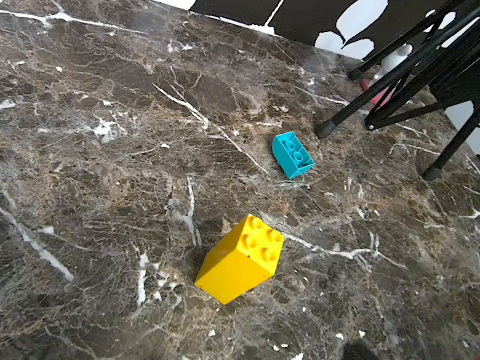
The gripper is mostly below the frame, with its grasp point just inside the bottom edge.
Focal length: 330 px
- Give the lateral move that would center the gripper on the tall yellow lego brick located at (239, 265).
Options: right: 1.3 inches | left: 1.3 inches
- right: 1.3 inches
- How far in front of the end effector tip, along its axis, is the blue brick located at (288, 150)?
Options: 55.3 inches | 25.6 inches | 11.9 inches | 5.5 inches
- 11.9 inches
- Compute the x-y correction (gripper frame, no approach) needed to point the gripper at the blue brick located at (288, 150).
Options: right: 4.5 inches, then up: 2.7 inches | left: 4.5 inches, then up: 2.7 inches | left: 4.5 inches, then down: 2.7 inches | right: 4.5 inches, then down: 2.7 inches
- right: 4.5 inches, then down: 2.7 inches
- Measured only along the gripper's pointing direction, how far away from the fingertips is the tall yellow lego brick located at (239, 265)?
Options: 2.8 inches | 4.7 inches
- 4.7 inches
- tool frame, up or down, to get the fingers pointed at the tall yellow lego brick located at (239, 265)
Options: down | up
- down
